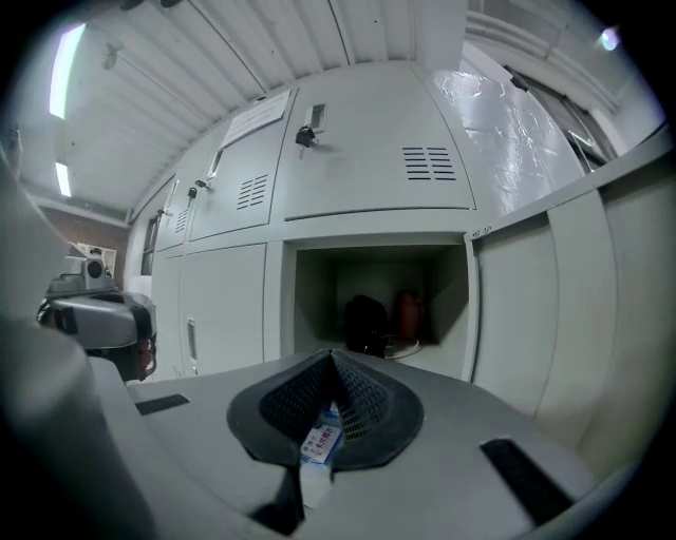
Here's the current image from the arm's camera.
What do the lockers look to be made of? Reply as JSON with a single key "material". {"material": "metal"}
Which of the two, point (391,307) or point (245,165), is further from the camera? point (391,307)
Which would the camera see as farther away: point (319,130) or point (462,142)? point (319,130)
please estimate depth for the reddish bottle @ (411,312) 0.445 meters
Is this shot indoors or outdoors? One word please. Indoors
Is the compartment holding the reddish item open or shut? Open at the front
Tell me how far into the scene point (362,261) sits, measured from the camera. 0.543 meters
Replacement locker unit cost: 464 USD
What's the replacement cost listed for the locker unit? The replacement locker unit is listed at 464 USD.
